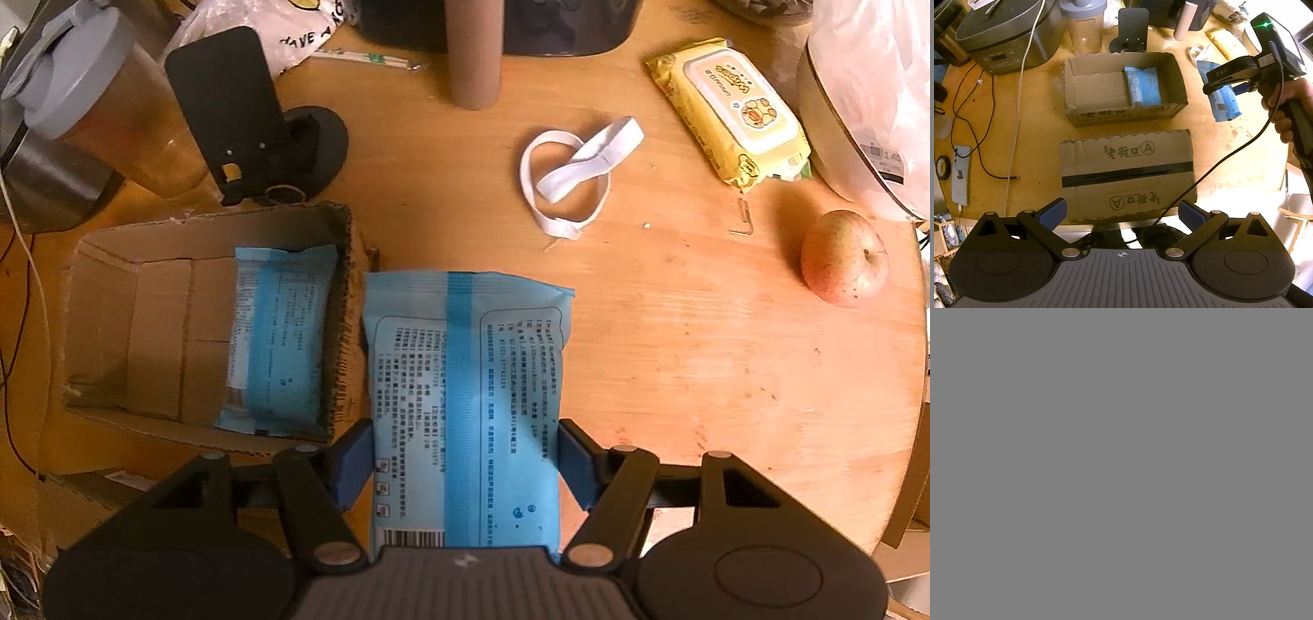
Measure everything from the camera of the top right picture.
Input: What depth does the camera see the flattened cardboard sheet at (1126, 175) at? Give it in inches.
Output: 10.9
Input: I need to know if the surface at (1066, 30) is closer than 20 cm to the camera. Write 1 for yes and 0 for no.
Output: 0
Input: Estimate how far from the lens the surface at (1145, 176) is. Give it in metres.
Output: 0.279
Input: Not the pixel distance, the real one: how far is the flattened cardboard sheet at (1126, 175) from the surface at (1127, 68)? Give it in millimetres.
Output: 247
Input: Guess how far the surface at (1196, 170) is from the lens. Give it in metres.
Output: 0.378
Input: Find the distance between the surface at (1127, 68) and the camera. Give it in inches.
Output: 14.3
